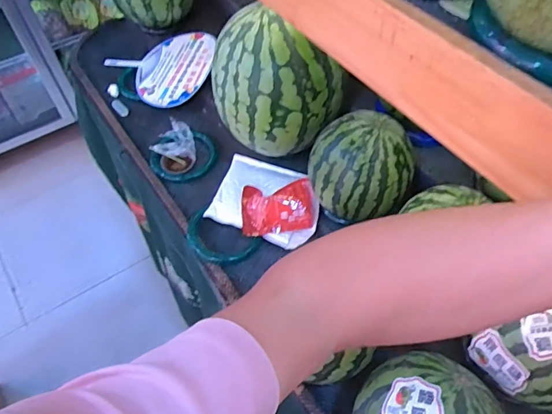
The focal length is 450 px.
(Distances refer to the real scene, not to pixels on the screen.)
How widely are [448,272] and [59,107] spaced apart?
2375mm

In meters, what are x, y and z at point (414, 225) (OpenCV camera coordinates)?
(0.087, 0.011, 0.285)

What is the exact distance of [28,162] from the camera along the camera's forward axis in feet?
7.797

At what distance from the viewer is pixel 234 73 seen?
735 millimetres

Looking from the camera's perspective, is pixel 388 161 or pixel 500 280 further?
pixel 388 161

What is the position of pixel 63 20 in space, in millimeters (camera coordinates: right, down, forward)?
(-986, -864, 2094)

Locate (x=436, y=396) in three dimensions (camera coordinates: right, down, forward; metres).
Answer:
(0.180, 0.214, 0.508)

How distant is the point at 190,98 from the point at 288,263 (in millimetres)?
782

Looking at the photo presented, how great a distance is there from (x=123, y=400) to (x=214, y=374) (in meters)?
0.052

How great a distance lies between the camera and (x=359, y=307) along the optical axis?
0.278m

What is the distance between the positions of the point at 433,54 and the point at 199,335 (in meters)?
0.296

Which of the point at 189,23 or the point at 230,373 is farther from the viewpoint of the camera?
the point at 189,23

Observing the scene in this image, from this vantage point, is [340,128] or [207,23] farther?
[207,23]

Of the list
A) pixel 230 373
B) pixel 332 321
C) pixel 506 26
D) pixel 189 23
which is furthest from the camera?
pixel 189 23

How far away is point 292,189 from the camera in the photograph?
83.3cm

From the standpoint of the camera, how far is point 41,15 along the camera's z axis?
1.954 m

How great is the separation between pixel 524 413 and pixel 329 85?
22.87 inches

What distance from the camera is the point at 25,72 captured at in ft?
7.015

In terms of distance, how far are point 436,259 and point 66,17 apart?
2.237 metres

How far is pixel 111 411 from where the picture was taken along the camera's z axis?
24.0 centimetres

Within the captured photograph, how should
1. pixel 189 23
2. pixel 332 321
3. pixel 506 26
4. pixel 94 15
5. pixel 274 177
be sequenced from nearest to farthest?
pixel 332 321, pixel 506 26, pixel 274 177, pixel 189 23, pixel 94 15

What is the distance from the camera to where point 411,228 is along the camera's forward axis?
0.283 metres

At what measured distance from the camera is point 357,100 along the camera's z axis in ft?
2.931
